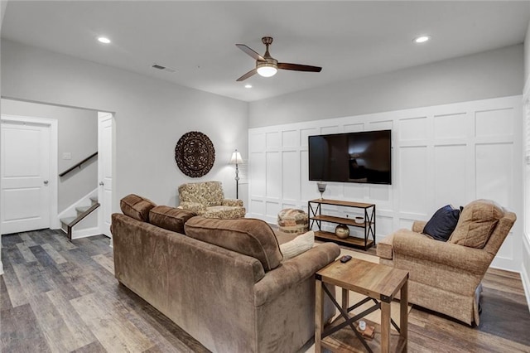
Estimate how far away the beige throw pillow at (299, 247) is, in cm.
194.6
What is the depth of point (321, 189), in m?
4.738
